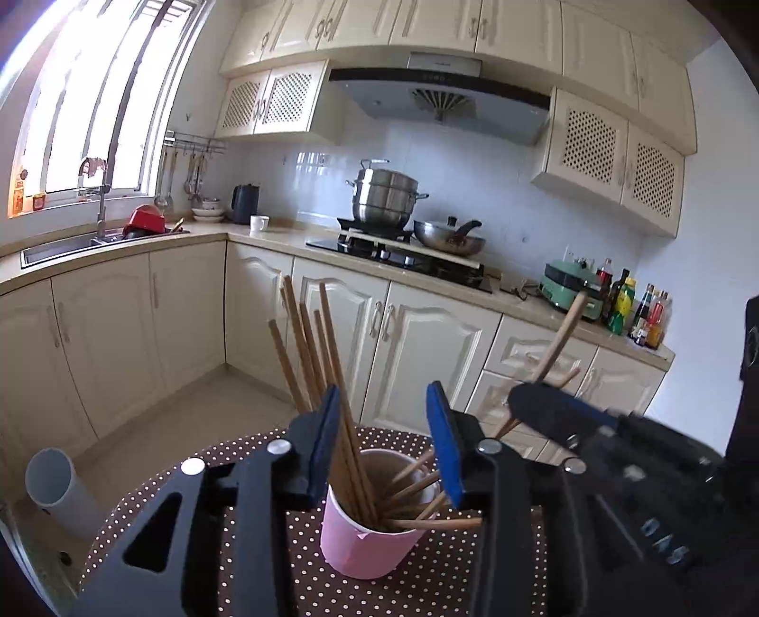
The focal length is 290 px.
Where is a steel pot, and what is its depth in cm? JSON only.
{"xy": [451, 238], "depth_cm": 102.9}
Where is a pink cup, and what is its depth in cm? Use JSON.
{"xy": [356, 551], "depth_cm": 15.6}
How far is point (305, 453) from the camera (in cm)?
7.8
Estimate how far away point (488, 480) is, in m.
0.067
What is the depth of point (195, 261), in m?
1.018
